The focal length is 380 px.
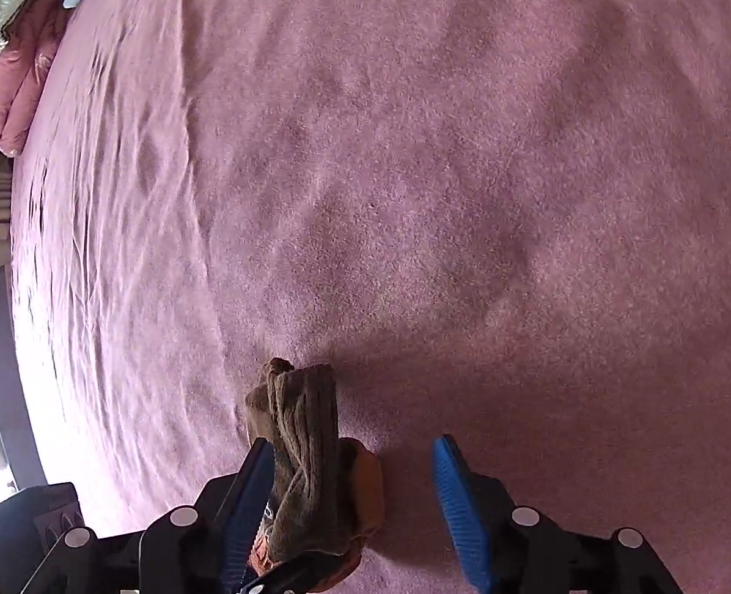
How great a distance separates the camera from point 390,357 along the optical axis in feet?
0.516

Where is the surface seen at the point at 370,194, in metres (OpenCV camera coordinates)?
(0.002, -0.045, 0.159)

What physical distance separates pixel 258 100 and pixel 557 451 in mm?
232

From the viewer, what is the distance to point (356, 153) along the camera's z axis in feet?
0.533

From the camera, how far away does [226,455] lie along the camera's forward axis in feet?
0.741

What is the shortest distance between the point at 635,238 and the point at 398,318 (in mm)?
100

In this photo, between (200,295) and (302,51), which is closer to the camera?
(302,51)

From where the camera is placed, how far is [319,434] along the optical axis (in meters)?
0.130

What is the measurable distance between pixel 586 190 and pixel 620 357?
0.061 m

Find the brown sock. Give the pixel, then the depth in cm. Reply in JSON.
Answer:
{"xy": [308, 460], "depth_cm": 12.6}

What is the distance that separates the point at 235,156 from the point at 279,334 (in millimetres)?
110

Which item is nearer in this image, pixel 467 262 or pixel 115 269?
pixel 467 262

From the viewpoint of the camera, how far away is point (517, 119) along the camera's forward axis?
0.125m

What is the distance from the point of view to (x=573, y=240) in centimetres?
11.9

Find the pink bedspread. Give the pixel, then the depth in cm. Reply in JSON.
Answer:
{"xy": [476, 185], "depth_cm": 13.6}

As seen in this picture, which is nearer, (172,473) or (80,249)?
(172,473)

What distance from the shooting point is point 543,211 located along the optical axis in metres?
0.124

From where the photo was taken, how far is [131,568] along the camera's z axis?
5.4 cm

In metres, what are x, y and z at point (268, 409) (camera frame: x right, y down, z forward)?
(-0.040, 0.046, 0.146)
